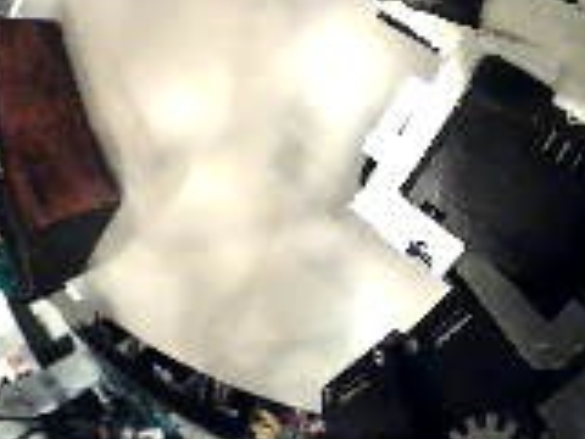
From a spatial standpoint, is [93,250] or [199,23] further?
[93,250]

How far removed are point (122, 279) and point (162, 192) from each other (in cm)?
24.2

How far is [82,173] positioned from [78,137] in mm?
56

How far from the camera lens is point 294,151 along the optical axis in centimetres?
19.3

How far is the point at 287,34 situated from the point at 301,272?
0.186 metres

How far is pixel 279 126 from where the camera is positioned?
19.1 cm

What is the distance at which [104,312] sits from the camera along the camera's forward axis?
572mm

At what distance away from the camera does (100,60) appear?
275 millimetres

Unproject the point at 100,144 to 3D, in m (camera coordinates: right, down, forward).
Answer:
(-0.265, -0.083, 0.328)

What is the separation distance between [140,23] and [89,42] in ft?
0.455

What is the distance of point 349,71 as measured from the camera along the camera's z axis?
6.00 inches

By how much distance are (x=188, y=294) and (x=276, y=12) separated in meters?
0.316

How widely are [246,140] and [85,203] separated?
23.4 cm

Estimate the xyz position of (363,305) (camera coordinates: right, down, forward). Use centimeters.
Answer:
(5.5, 7.1, 22.0)

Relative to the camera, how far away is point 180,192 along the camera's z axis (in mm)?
270

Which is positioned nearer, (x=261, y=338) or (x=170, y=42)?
(x=170, y=42)

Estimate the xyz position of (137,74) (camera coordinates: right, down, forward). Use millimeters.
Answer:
(-173, -142, 247)

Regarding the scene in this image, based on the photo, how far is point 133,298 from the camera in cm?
43.3

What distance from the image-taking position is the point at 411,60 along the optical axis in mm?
133

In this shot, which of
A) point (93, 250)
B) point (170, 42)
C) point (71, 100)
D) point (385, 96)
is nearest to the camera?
point (385, 96)

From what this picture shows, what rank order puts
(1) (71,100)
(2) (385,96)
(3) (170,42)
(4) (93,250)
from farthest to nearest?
(4) (93,250) > (1) (71,100) > (3) (170,42) > (2) (385,96)

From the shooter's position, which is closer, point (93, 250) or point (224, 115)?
point (224, 115)

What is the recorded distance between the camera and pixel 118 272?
0.429 m
